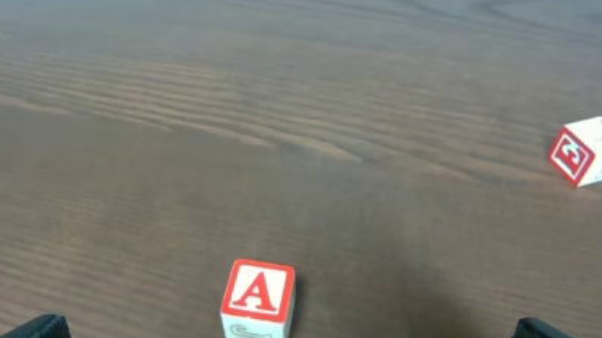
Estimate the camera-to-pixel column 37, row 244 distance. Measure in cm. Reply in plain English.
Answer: I'd estimate 27.0 centimetres.
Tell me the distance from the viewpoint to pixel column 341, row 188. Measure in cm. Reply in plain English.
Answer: Looks like 30.4 centimetres.
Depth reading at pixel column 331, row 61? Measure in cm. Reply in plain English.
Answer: Maybe 40.5 centimetres.
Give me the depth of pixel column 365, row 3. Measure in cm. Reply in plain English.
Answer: 47.8 centimetres.
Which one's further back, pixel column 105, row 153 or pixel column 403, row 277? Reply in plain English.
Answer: It's pixel column 105, row 153.
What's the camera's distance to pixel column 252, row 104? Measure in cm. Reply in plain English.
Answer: It's 36.4 centimetres away.
